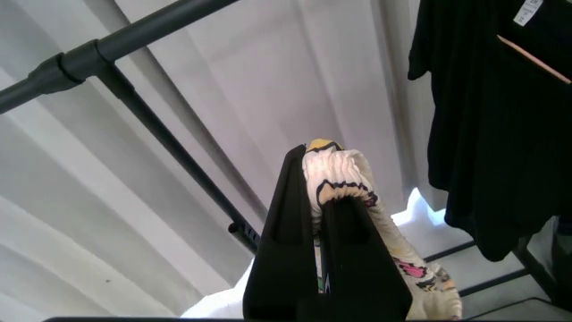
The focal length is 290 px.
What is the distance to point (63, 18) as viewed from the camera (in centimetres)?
52.8

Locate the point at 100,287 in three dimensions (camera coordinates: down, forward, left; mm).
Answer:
(510, 1161, 748)

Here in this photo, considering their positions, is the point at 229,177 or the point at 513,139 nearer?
the point at 513,139

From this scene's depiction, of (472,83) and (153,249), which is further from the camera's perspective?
(153,249)

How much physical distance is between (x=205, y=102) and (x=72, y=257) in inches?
31.26

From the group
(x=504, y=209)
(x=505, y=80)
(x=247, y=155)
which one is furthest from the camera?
(x=247, y=155)

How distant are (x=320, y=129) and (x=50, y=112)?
2.200ft

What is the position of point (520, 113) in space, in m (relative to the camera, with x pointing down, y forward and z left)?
(-0.079, 0.467, -0.383)

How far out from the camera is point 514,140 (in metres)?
0.505

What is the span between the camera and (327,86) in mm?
745

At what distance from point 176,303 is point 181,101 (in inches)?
39.59

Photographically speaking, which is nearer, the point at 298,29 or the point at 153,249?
the point at 298,29

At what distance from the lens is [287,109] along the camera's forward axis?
0.770 meters

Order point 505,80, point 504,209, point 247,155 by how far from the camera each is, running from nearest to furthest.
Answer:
point 505,80
point 504,209
point 247,155

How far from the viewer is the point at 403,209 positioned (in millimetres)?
1121

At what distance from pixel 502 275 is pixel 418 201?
0.354 metres

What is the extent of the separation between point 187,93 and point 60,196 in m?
0.514

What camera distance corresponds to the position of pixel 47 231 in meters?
0.914

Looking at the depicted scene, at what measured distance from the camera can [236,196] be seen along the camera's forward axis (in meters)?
1.002

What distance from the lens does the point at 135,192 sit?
2.970ft

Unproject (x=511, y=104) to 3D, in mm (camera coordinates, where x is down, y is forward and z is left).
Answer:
(-94, 467, -369)

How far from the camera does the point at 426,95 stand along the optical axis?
0.787 meters
